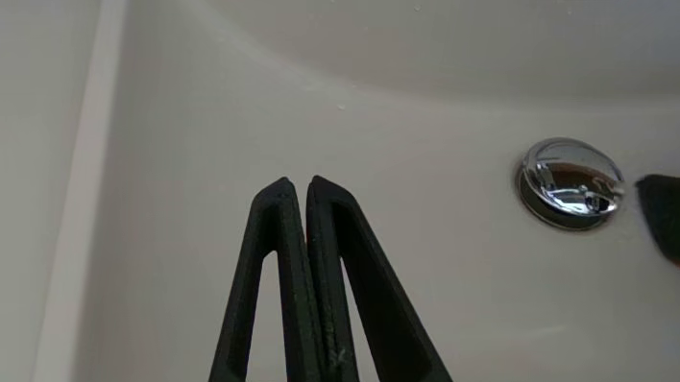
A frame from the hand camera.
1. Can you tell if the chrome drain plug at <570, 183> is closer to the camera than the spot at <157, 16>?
Nope
